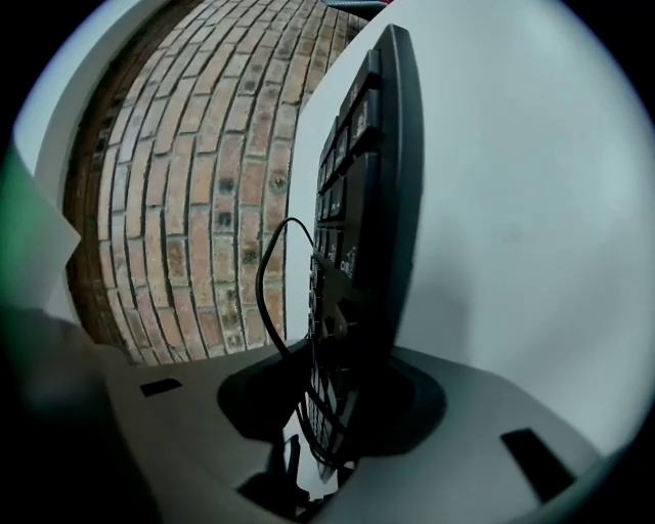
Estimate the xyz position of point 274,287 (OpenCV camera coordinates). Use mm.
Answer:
(-136, 62, 366)

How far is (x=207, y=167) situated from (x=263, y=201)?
0.486 feet

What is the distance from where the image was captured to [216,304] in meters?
0.308

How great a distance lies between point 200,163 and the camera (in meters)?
0.239

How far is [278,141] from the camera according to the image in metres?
0.302

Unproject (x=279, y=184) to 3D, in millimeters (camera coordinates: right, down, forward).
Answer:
(-116, -178, 326)

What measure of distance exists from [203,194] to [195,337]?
0.339 m

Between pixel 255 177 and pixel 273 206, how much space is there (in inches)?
3.04

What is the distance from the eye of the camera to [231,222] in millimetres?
297

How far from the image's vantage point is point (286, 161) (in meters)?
0.319

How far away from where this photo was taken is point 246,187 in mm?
296

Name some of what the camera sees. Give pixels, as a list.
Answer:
- thin black cable [261, 280]
- keyboard [374, 183]

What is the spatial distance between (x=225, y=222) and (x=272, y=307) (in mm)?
230

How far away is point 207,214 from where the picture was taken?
0.886ft

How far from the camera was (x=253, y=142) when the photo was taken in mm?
278
